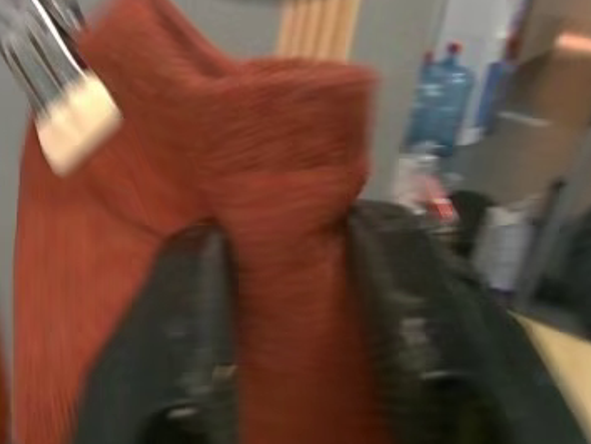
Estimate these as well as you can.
Input: I want the one farther from the camera, the point at 530,409 or the point at 134,251. Reply in plain English.
Output: That's the point at 134,251.
Input: What's the camera's distance to the point at 127,134? Reply in plain English.
Output: 0.11 m from the camera.
Input: What is the distance between the camera and the point at 85,147? Reply in plain English.
Output: The depth is 0.11 m.
Input: What's the camera depth reading for the point at 111,172? Reply in plain English.
Output: I'd say 0.11 m.
Input: Which one's nearer, the point at 489,299 or the point at 35,306? Reply in plain English.
Output: Pretty sure it's the point at 489,299.
Input: Distance of the point at 489,299 relative to the point at 127,134? Reply in plain English.
Output: Best guess: 0.06 m.
